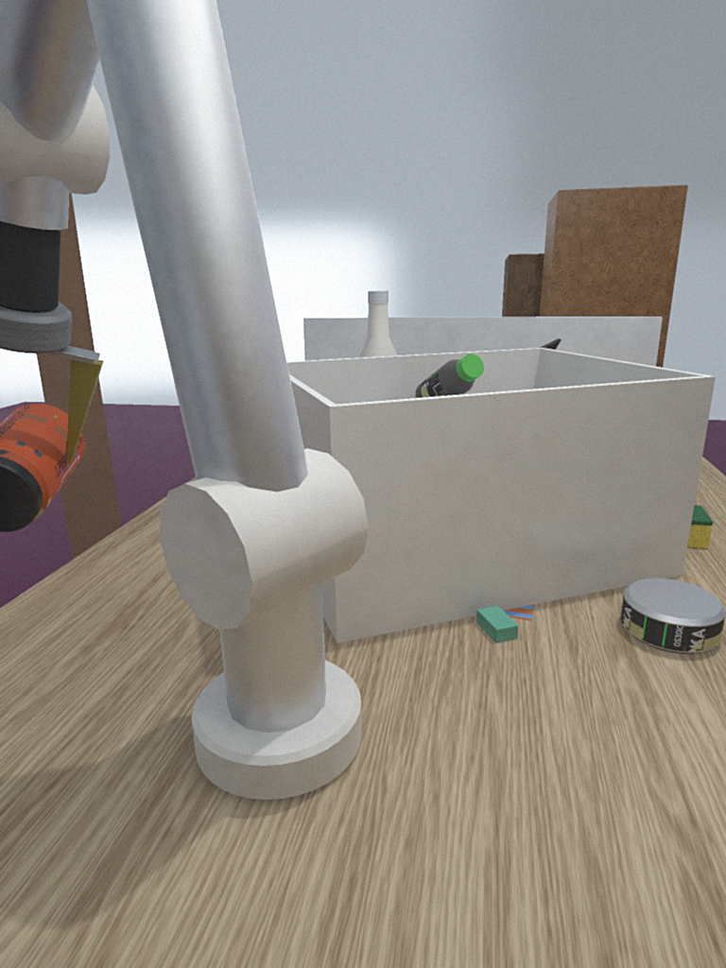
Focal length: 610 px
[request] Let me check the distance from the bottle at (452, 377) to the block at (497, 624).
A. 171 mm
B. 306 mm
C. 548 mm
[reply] B.
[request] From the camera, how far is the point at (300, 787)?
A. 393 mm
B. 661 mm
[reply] A.
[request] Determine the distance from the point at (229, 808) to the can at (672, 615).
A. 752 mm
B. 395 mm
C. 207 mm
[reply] B.
